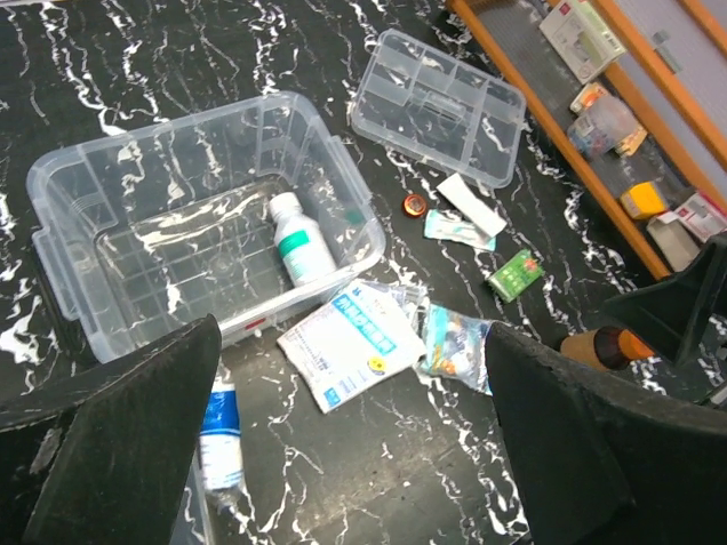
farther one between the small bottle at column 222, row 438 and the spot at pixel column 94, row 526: the small bottle at column 222, row 438
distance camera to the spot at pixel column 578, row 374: 3.9 inches
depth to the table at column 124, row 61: 18.5 inches
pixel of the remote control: no remote control in view
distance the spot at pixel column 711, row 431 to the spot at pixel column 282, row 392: 14.9 inches
